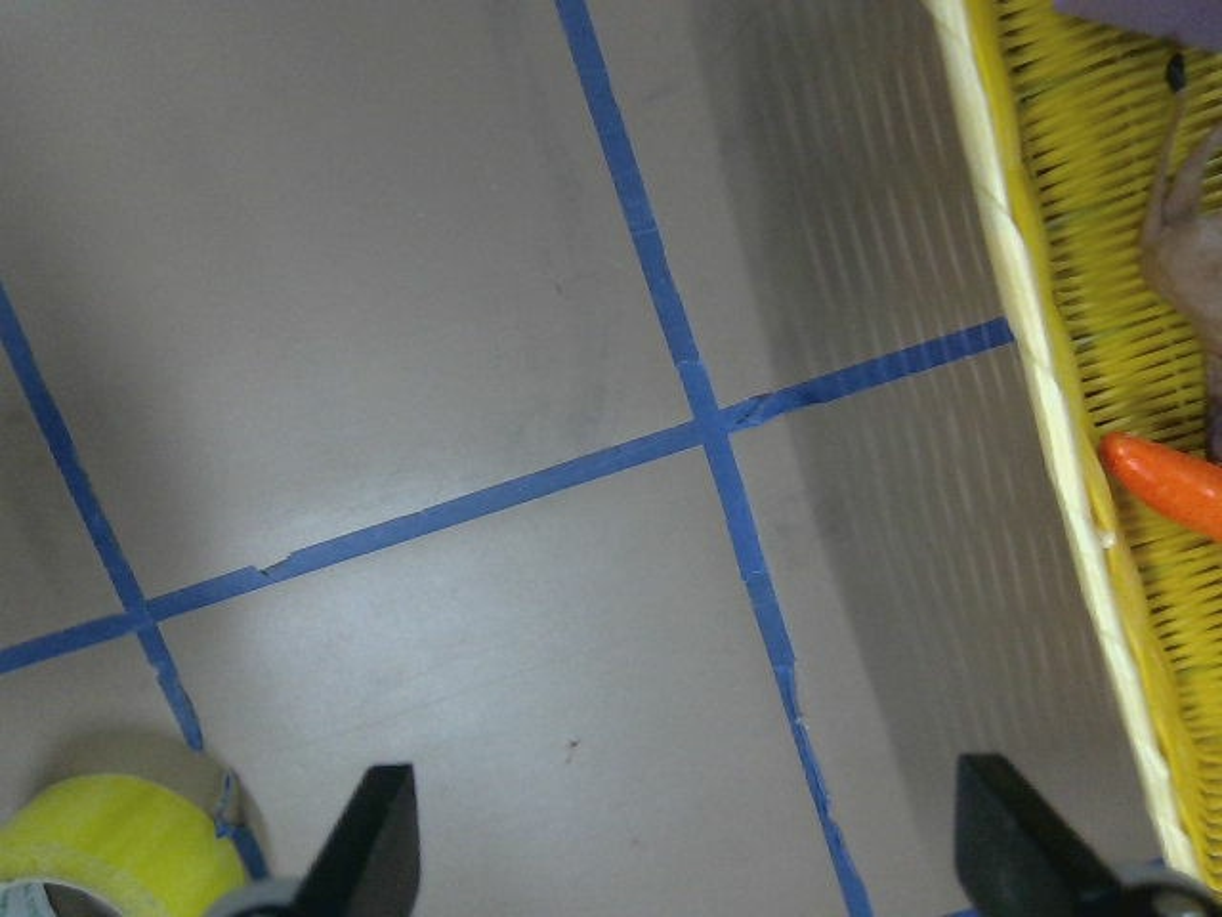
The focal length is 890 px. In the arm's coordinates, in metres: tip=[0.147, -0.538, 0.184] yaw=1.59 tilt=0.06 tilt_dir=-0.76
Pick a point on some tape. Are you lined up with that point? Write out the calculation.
Tape: pixel (121, 839)
Going straight down, the gripper lands at: (670, 542)
Gap right in the picture ≈ -0.216 m
Gap up in the picture ≈ -0.110 m
Picture right, in the arm's axes = (cos(yaw), sin(yaw)) = (cos(1.59), sin(1.59)) = (-0.019, 1.000)
Picture up, in the arm's axes = (-sin(yaw), cos(yaw)) = (-1.000, -0.019)
Move = gap right × picture right + gap up × picture up = -0.216 × (-0.019, 1.000) + (-0.110) × (-1.000, -0.019) = (0.114, -0.214) m
Target = tip + move = (0.147, -0.538) + (0.114, -0.214) = (0.261, -0.752) m
Distance to move = √(0.114² + (-0.214)²) = 0.242 m
Lined up (within 0.02 m)? 0.242 ≥ 0.02, so no
